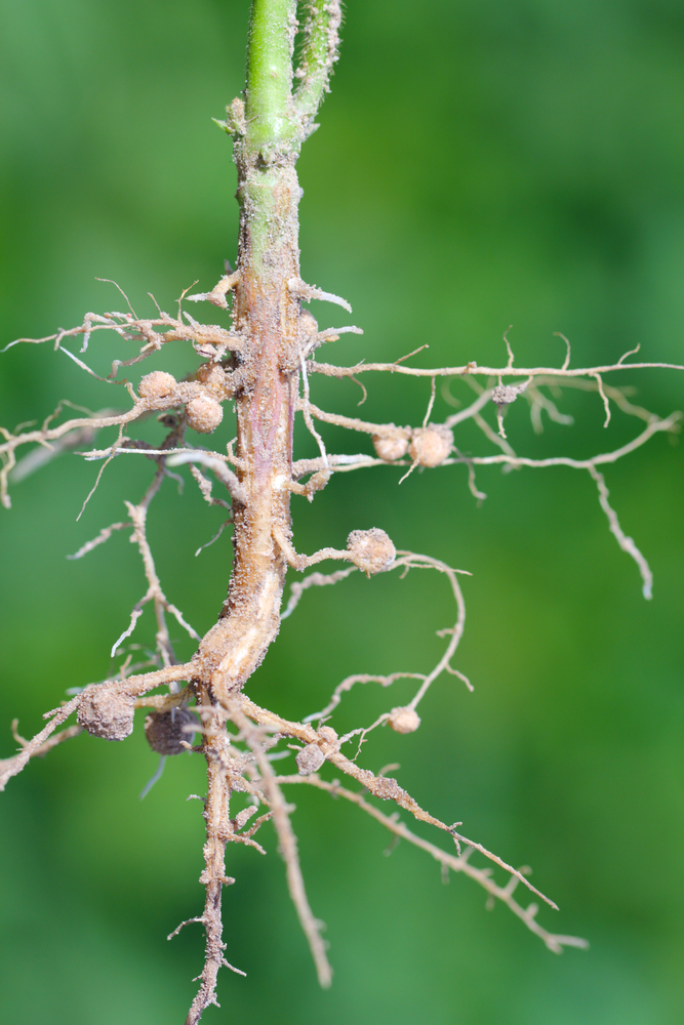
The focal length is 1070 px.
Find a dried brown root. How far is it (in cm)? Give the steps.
Location: (449, 861)
Endpoints: (280, 778), (585, 947)
Apparent span = sqrt((585 - 280)^2 + (947 - 778)^2) = 349 px
True span: about 4.0 cm
Depth = focal length * true span / apparent span = 1070 * 4.0 / 349 = 12.3 cm
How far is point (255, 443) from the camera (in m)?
0.134
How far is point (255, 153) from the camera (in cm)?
12.8
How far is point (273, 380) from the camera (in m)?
0.133
